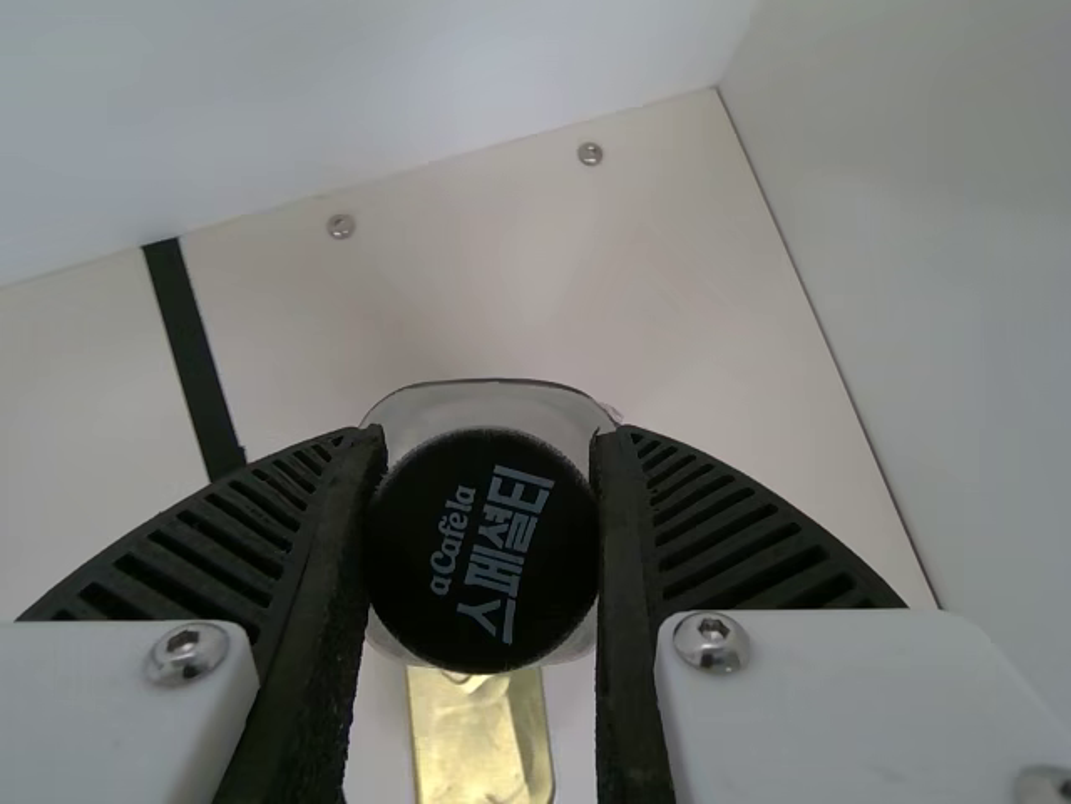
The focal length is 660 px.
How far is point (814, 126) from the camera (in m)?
0.312
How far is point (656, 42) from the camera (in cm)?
31.9
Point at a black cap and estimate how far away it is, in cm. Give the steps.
Location: (481, 536)
Edge pixels: (481, 429), (481, 672)
Size in the image = 672 - 429 = 243 px
True size ≈ 3.6 cm
Distance from the camera = focal length · true size / size in the image = 660 · 3.6 / 243 = 9.8 cm
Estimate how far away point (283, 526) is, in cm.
8.9
